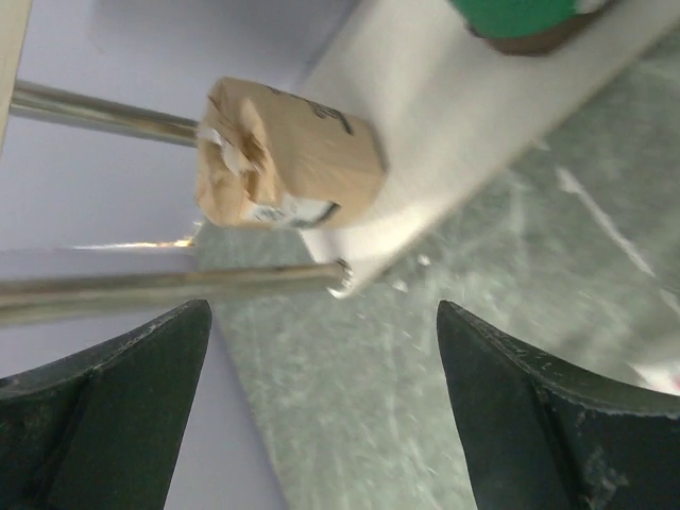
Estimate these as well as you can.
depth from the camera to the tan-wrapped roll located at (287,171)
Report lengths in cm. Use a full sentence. From the viewpoint of this photo, the tan-wrapped roll located at (287,171) is 27.0 cm away.
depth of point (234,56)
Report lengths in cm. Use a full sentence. From the viewpoint of this photo, point (234,56) is 44.8 cm away.
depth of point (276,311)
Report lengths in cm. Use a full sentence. From the viewpoint of this photo, point (276,311) is 55.4 cm away.
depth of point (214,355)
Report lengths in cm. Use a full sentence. From the viewpoint of this photo, point (214,355) is 63.3 cm away.
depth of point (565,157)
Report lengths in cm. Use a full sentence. From the viewpoint of this photo, point (565,157) is 31.8 cm away.
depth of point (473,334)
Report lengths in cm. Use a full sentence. From the viewpoint of this photo, point (473,334) is 10.6 cm away.
